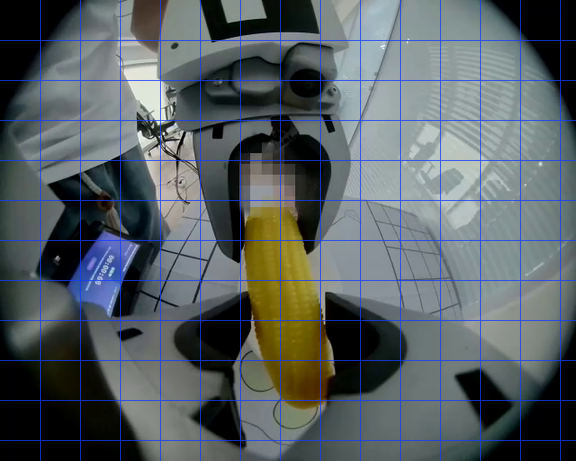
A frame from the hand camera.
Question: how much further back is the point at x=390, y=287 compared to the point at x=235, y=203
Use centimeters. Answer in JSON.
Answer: {"value_cm": 9.2}

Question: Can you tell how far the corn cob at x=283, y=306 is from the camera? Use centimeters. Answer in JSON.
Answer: {"value_cm": 7.6}

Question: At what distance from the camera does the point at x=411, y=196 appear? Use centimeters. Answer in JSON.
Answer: {"value_cm": 37.6}

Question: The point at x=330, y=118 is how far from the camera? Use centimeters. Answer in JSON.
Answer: {"value_cm": 7.3}

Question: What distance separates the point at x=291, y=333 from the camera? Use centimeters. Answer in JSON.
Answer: {"value_cm": 6.7}

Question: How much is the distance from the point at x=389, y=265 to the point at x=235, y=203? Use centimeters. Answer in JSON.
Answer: {"value_cm": 25.5}

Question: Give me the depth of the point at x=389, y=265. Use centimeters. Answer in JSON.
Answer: {"value_cm": 20.0}

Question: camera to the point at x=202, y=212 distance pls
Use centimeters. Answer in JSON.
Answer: {"value_cm": 21.3}

